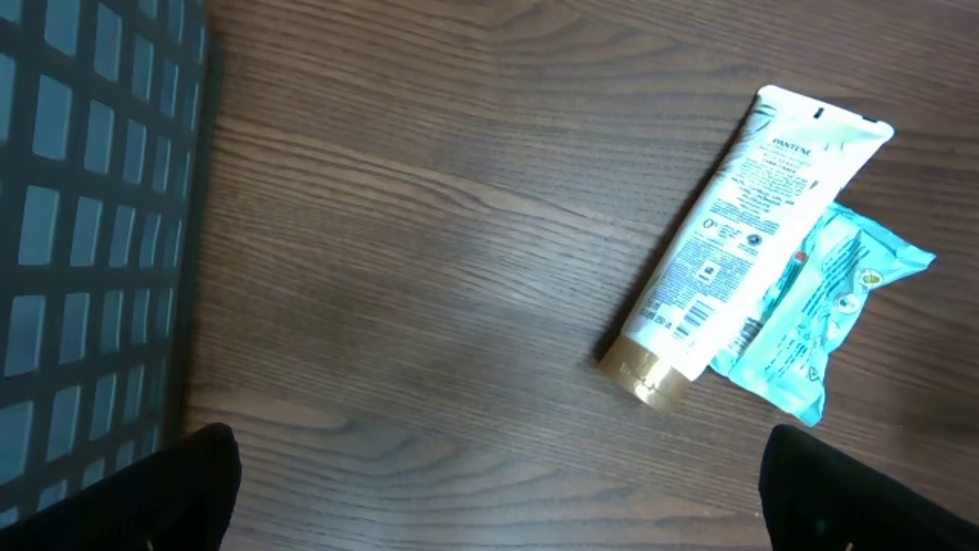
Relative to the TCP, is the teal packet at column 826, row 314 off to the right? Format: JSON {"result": true}
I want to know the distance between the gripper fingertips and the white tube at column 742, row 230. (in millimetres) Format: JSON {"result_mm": 246}
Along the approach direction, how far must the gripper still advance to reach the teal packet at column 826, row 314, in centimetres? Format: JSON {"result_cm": 17.3}
